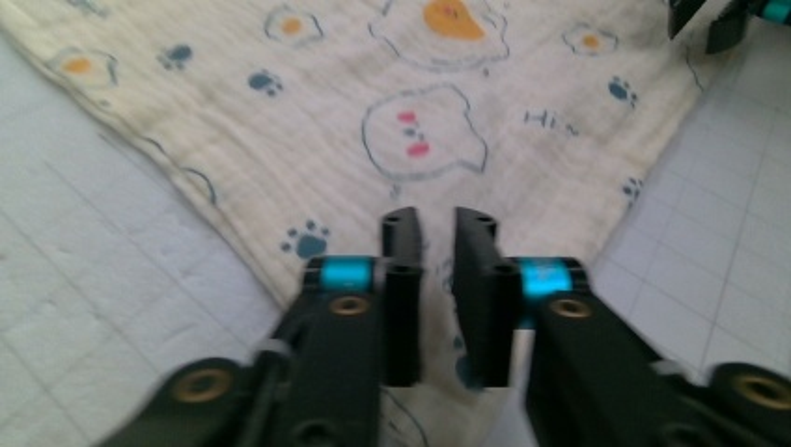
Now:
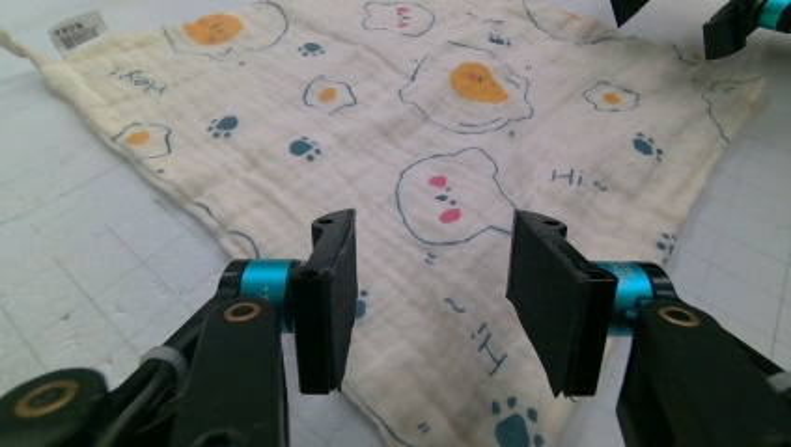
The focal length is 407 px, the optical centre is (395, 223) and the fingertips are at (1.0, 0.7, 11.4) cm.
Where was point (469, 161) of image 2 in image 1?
[440, 98]
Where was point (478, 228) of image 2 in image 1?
[447, 162]
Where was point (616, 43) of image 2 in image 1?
out of view
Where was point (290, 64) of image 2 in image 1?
out of view
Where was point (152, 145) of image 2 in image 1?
[93, 75]
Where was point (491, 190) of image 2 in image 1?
[462, 128]
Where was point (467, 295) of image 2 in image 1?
[432, 229]
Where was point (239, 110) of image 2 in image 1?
[193, 40]
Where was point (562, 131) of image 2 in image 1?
[538, 72]
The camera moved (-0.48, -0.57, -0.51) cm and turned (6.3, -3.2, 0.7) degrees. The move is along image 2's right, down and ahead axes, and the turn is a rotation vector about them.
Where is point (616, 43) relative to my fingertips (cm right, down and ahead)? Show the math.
Same point in image 1: out of view, so can't triangulate
Depth ≈ 27.5 cm
Right of the camera ≈ 15.1 cm
Down from the camera ≈ -12.3 cm
Offset = (right, down, depth) − fingertips = (15.1, -12.3, 27.5) − (1.0, 0.7, 11.4) = (14.1, -13.0, 16.1) cm
Between the fingers? no
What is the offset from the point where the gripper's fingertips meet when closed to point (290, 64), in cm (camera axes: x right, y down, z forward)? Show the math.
Same point in image 1: out of view, so can't triangulate
Depth ≈ 24.0 cm
Right of the camera ≈ -6.3 cm
Down from the camera ≈ -9.5 cm
Offset = (right, down, depth) − fingertips = (-6.3, -9.5, 24.0) − (1.0, 0.7, 11.4) = (-7.3, -10.2, 12.6) cm
Between the fingers? no
